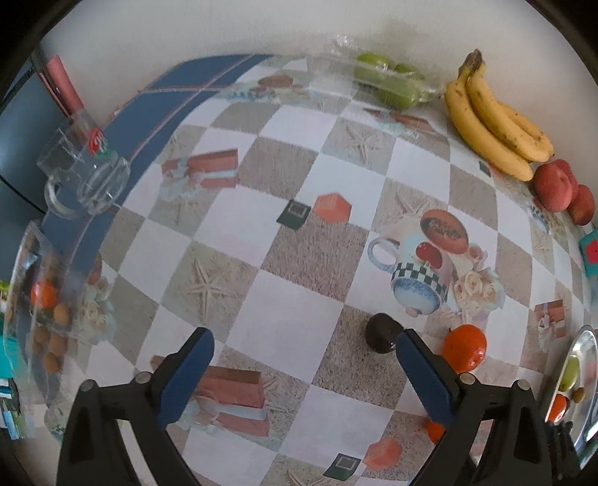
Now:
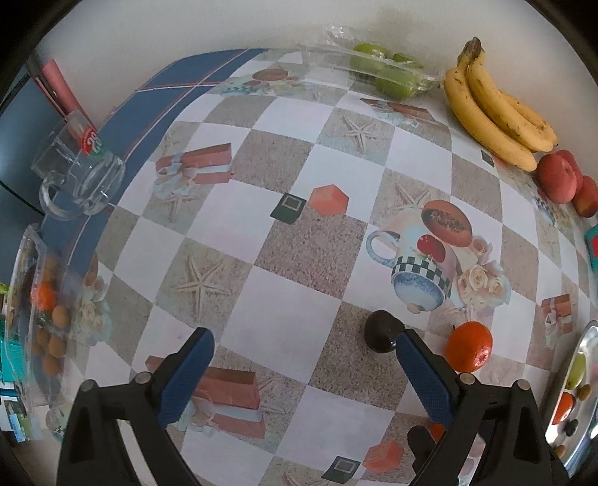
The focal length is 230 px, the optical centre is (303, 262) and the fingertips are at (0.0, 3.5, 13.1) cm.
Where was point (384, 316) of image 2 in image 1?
[384, 318]
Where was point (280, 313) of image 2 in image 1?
[285, 315]
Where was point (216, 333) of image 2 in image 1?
[220, 334]
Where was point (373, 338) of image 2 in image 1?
[373, 340]
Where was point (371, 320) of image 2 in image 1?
[372, 323]
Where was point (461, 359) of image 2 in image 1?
[457, 360]
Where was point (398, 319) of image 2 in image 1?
[398, 322]
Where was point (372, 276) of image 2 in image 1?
[373, 280]
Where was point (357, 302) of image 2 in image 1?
[359, 305]
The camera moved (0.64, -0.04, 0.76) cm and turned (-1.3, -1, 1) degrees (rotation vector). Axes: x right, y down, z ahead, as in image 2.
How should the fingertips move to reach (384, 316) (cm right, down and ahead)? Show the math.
Match in image 1: (384, 318)
Lens distortion: small
Corrected for the turn = (384, 318) rotated by (1.3, 1, -1) degrees = (389, 311)
Parallax in x = 389 − 384 = 5 px, too small to triangulate
Estimated depth ≈ 13.4 cm
Right of the camera ≈ 5.0 cm
Down from the camera ≈ 3.3 cm
From the fingertips = (right, down, depth) − fingertips = (5.0, 3.3, 13.4) − (0.0, 3.5, 13.1) = (5.0, -0.2, 0.3) cm
Between the fingers? no
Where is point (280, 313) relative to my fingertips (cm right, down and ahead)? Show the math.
Match in image 1: (285, 315)
Lens distortion: small
Corrected for the turn = (285, 315) rotated by (1.3, 1, -1) degrees = (290, 310)
Parallax in x = 290 − 280 = 10 px
Pixels from centre = 290 − 303 = -13 px
Depth = (focal length × move right − pixels from centre × move ahead) ÷ parallax = (230 × 0.64 − (-13) × 0.76) ÷ 10 = (147.2 − (-9.88)) ÷ 10 = 157.08 ÷ 10 = 15.7 cm
Right of the camera = (x − centre x) × depth ÷ focal length = (280 − 303) × 15.7 ÷ 230 = -1.6 cm
Down from the camera = (y − centre y) × depth ÷ focal length = (313 − 262) × 15.7 ÷ 230 = 3.5 cm
From the fingertips = (right, down, depth) − fingertips = (-1.6, 3.5, 15.7) − (0.0, 3.5, 13.1) = (-1.6, 0.0, 2.6) cm
Between the fingers? no
